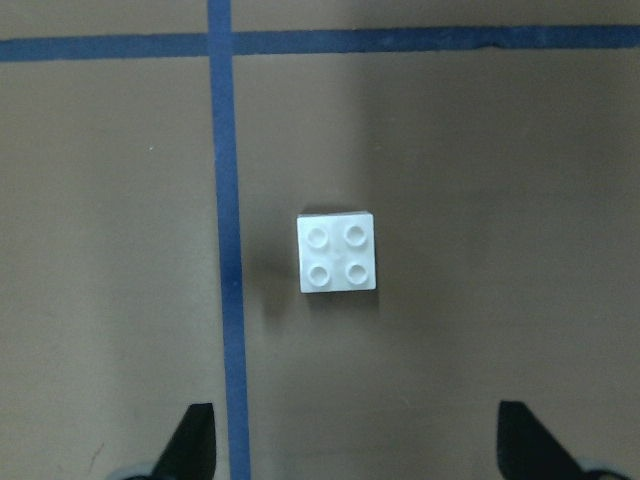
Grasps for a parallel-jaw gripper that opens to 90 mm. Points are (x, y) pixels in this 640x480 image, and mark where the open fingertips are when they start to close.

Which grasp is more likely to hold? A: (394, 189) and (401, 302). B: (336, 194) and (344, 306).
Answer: B

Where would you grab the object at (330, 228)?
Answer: [[271, 252], [398, 249]]

